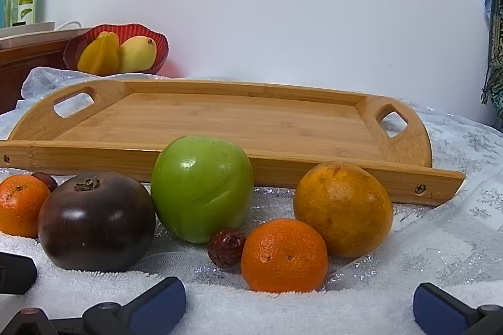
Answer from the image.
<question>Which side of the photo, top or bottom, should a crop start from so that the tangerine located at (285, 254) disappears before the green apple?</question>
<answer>bottom</answer>
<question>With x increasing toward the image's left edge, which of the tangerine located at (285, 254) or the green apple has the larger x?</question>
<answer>the green apple</answer>
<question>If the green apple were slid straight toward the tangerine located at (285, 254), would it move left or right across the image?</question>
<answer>right</answer>
